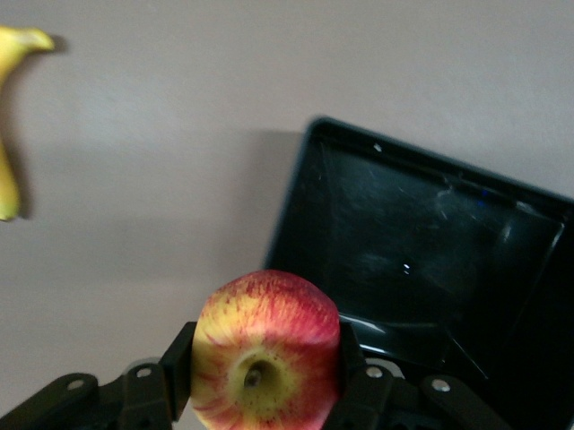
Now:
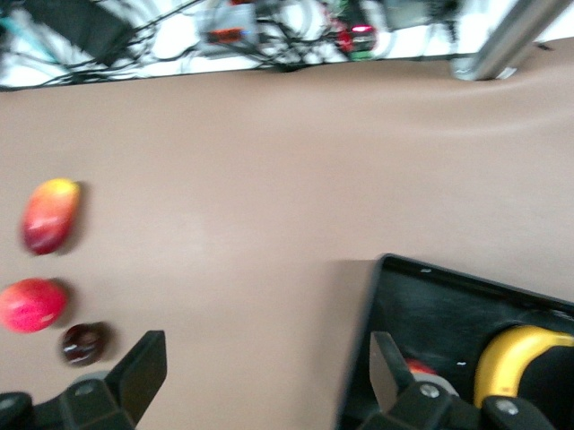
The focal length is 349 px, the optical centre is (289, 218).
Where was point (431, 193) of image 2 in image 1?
[400, 37]
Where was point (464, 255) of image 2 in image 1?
[431, 131]
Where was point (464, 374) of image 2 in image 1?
[408, 279]
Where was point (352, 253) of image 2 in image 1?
[281, 123]
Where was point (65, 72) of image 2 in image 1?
out of view
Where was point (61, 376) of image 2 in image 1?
out of view
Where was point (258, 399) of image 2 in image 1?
[158, 306]
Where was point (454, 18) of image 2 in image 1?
out of view
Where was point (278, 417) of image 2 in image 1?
[183, 325]
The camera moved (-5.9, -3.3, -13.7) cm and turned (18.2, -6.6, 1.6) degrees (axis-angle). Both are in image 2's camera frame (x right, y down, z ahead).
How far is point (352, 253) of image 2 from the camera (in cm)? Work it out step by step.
In image 1: (281, 123)
Lens distortion: small
Without the rotation = (281, 123) rotated by (-18.2, 6.6, -1.6) degrees = (320, 236)
Shift in x = 320 − 352 = -32 px
Pixels from centre = 320 − 289 = 31 px
Depth = (focal length × move right − pixels from centre × move ahead) / shift = (349 × (-5.9) − 31 × (-13.7)) / (-32) = (-2059.1 − (-424.7)) / (-32) = -1634.4 / (-32) = 51.1 cm
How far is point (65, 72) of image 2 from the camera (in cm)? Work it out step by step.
In image 1: out of view, so can't triangulate
Estimated depth ≈ 58.3 cm
